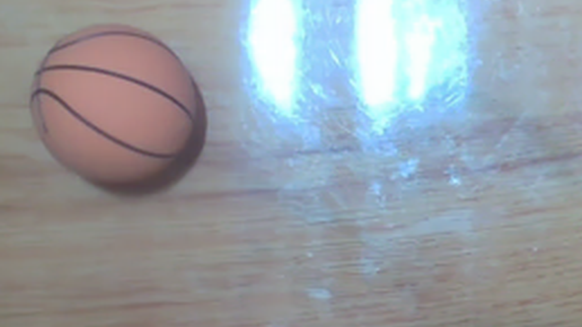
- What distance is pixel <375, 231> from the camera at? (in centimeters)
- The distance between the lens and pixel <375, 231> is 42.5 cm.
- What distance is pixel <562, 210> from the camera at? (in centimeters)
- The distance between the lens and pixel <562, 210> is 41.8 cm.
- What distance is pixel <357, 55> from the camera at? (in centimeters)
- The distance between the lens and pixel <357, 55> is 42.8 cm.
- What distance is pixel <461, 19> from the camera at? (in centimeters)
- The distance between the lens and pixel <461, 19> is 42.4 cm.
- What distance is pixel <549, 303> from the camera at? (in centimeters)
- The distance between the lens and pixel <549, 303> is 41.7 cm.
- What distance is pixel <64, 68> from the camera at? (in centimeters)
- The distance between the lens and pixel <64, 68> is 38.2 cm.
